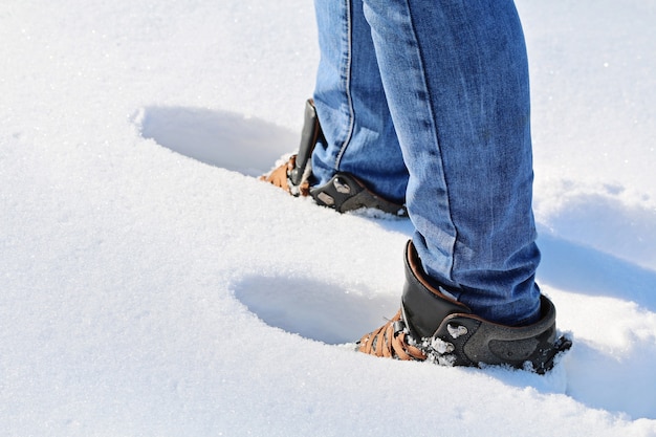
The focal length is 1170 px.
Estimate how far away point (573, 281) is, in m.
1.341
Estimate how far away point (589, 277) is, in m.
1.342
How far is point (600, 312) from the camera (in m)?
1.278
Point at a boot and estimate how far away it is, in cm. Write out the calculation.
Pixel: (461, 331)
Opposite edges: (365, 335), (568, 348)
Apparent size = sqrt((568 - 365)^2 + (348 - 335)^2) = 203 px
Physical size: about 20.1 cm
Depth = focal length * physical size / apparent size = 1170 * 20.1 / 203 = 115.8 cm
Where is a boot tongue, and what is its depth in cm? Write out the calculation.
Pixel: (424, 300)
Opposite edges: (406, 247), (436, 330)
Apparent size = sqrt((436 - 406)^2 + (330 - 247)^2) = 88 px
Physical size: about 8.7 cm
Depth = focal length * physical size / apparent size = 1170 * 8.7 / 88 = 115.7 cm
